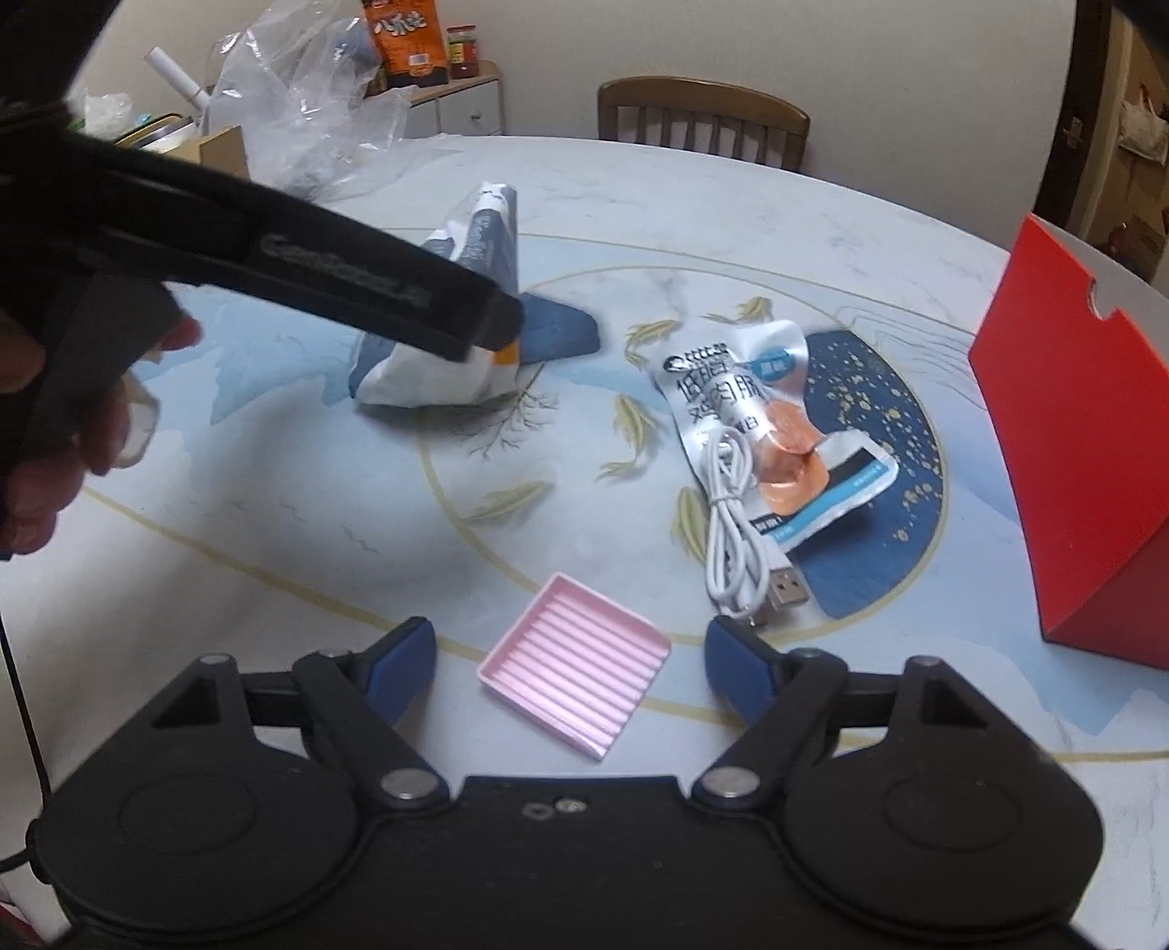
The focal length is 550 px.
The width across the pink tray works out to 4.4 centimeters.
The pink tray appears at a camera distance of 15.4 centimeters.
